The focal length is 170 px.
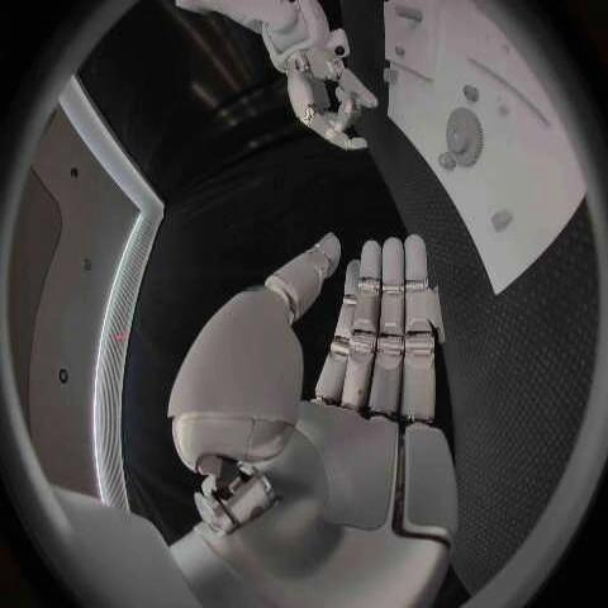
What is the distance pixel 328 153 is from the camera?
3.481 ft

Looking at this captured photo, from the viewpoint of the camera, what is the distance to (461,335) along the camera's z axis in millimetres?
206

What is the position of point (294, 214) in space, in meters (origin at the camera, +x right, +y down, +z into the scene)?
(-0.072, -0.395, 0.893)

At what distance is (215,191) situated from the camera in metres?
1.134

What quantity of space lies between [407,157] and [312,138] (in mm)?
1250

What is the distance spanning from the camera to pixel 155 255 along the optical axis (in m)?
1.064

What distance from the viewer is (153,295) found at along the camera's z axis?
0.924 meters

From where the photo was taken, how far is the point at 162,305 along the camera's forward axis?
2.878ft

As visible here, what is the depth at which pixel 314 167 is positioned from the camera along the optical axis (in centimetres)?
102.1

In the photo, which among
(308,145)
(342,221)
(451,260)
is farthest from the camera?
(308,145)

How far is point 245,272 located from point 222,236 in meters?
0.320

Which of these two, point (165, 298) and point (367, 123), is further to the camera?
point (165, 298)

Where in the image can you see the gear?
(465, 131)

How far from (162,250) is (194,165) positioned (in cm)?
61.2

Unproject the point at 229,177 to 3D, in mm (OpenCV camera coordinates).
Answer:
(-626, -819, 1162)

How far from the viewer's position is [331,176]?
0.964 metres

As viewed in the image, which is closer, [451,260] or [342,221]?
[451,260]

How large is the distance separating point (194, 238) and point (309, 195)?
0.808m
